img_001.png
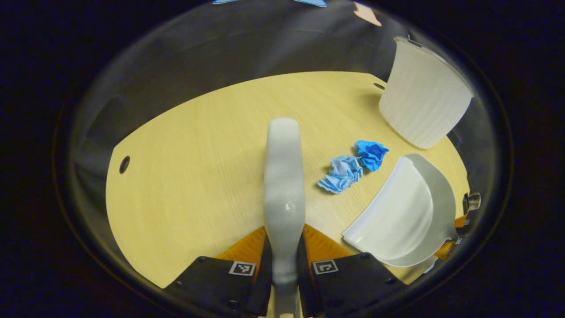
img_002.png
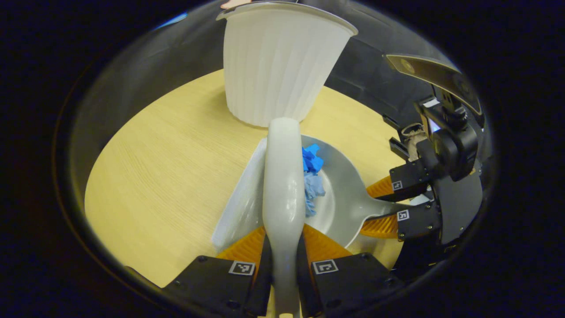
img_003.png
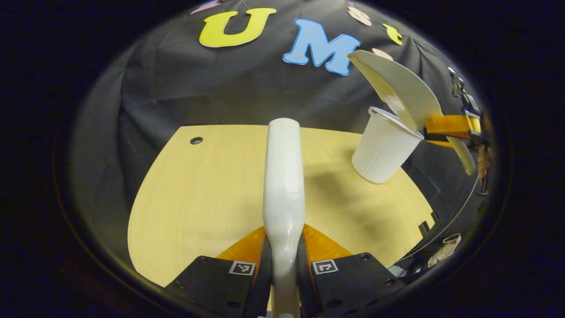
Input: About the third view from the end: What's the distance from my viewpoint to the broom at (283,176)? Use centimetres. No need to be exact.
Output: 11
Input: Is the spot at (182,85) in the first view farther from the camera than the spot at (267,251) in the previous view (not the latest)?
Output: Yep
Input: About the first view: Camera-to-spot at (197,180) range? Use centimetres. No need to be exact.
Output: 18
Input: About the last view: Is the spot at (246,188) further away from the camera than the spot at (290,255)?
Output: Yep
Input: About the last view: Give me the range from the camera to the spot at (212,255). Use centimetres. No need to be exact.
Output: 20
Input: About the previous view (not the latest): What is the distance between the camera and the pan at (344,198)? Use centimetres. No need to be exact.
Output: 24
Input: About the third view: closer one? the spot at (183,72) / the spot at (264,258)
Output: spot at (264,258)
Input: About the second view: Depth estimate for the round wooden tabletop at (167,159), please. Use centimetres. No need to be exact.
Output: 22
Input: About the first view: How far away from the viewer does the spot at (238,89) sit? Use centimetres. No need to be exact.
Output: 32
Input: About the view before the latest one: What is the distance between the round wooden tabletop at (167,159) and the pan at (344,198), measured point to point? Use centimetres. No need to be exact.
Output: 36
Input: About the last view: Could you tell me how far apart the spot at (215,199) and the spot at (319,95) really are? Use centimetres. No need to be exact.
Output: 68
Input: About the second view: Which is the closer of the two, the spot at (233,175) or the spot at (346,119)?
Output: spot at (233,175)
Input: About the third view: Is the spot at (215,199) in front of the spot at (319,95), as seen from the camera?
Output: Yep
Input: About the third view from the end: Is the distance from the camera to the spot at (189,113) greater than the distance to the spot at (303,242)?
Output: Yep
